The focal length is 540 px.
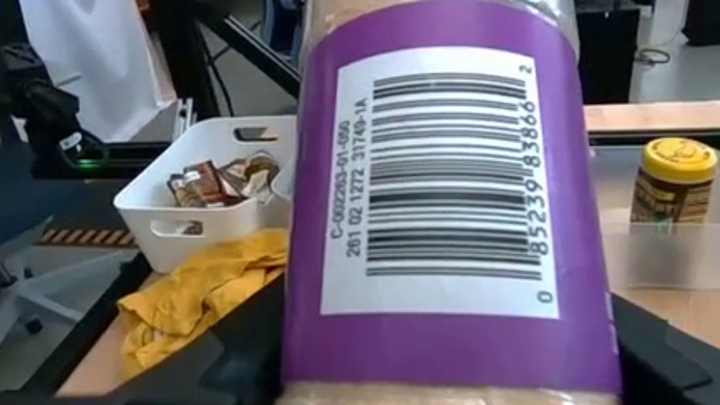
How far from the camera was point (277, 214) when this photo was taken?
1.614ft

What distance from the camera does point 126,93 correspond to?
3187 millimetres

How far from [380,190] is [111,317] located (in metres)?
0.492

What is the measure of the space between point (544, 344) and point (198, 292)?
395 mm

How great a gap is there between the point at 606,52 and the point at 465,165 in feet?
8.453

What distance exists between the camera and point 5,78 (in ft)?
2.193

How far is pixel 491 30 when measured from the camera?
2.65 inches

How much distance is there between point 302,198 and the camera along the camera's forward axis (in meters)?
0.069

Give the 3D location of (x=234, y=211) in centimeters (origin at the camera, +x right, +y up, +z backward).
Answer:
(-10.9, -0.8, -47.3)

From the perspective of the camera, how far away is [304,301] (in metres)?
0.063

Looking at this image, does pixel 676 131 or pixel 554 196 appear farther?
pixel 676 131

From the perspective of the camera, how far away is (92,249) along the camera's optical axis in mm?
2170

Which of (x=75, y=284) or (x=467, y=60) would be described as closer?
(x=467, y=60)

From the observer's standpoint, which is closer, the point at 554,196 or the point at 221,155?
the point at 554,196

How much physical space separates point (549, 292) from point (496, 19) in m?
0.034

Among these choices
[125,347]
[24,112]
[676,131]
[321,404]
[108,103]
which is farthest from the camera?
[108,103]

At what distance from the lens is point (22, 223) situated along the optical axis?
1501 mm

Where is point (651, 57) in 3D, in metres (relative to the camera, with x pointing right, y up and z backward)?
(1.714, 0.854, -3.150)

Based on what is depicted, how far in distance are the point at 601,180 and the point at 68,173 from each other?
0.675 m

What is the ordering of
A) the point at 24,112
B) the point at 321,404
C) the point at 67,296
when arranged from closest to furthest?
the point at 321,404 < the point at 24,112 < the point at 67,296

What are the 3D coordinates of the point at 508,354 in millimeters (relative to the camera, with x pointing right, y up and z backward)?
(15, -15, -55)

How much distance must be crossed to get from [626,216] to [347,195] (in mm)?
515

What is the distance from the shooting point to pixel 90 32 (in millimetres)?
2908
